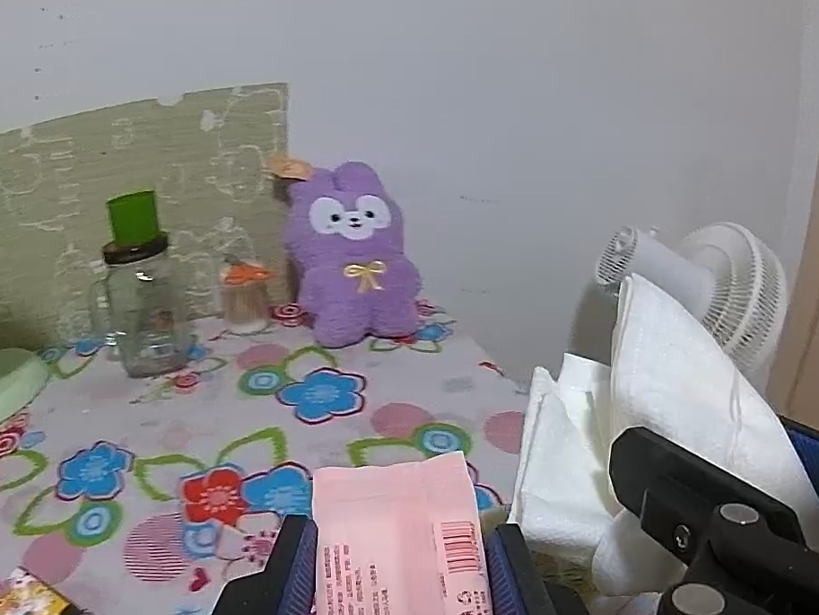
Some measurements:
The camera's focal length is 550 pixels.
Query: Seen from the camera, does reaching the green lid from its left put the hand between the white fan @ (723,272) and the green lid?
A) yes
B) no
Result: B
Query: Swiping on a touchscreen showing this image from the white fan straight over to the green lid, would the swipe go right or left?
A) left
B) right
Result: A
